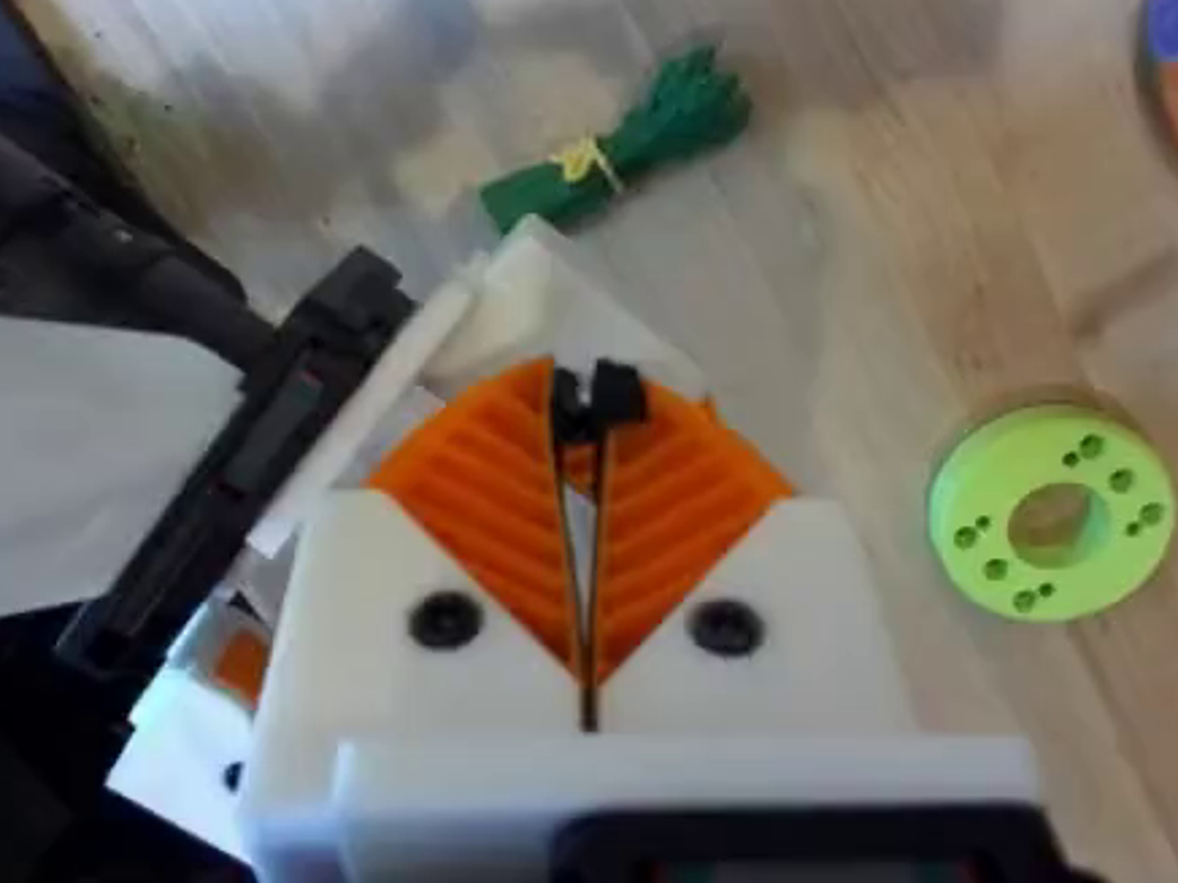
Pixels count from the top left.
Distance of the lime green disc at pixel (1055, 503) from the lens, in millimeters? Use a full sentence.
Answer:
The lime green disc at pixel (1055, 503) is at a depth of 397 millimeters.
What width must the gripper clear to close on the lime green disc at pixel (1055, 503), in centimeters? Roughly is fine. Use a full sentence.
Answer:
The real-world width of the lime green disc at pixel (1055, 503) is close to 9 centimeters.
